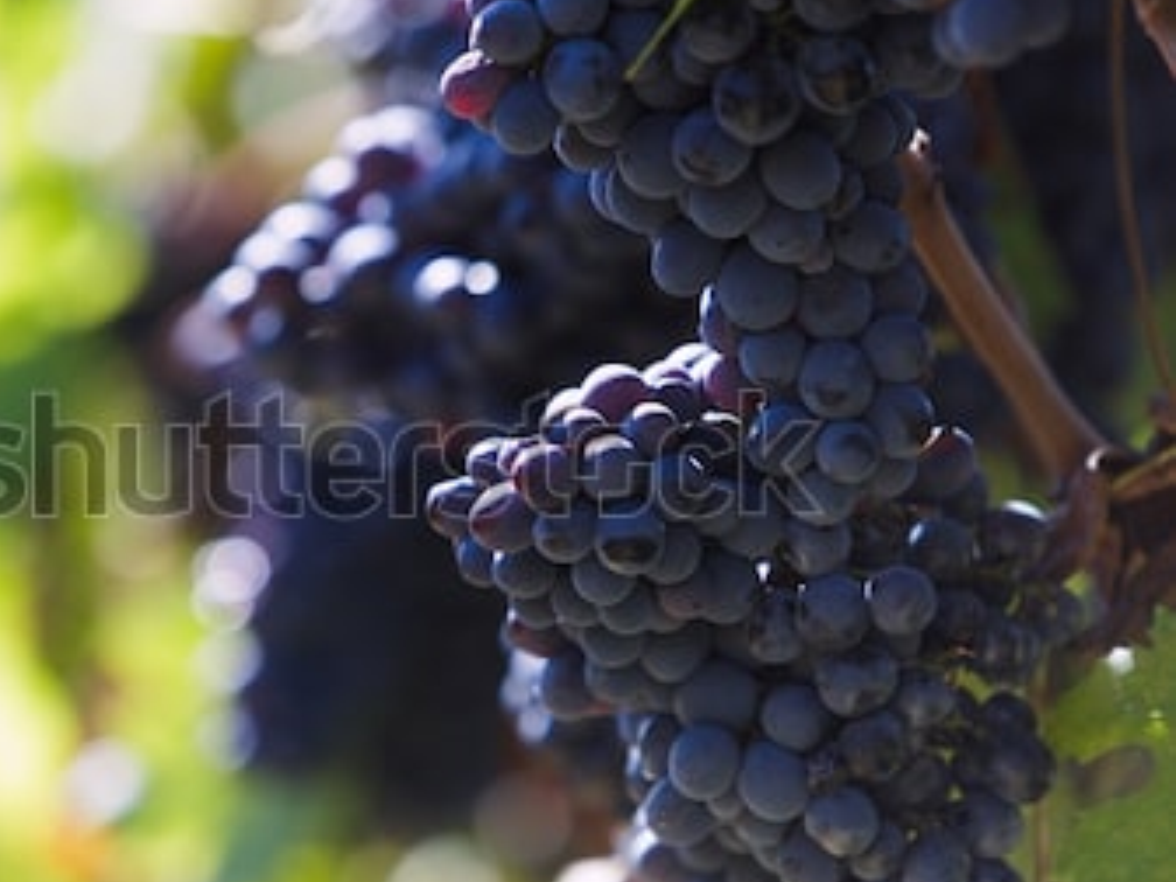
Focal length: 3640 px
Width of the vine branch at (x=992, y=327) please. (Unit: centimetres)
~1.1 centimetres

Please estimate how far the bunch of grapes at (x=778, y=659) lies from the vine branch at (x=992, y=327). (Unit: centimetres)
~9.5 centimetres

